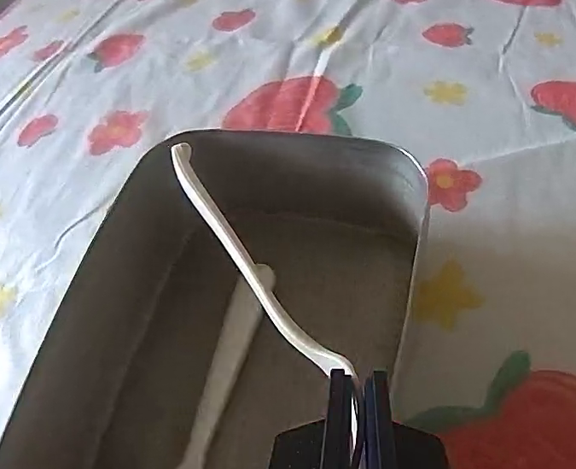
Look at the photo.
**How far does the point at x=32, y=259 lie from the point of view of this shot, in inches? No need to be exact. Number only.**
11

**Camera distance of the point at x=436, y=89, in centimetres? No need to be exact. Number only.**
30

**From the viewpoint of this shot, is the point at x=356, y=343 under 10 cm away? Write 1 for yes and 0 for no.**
0

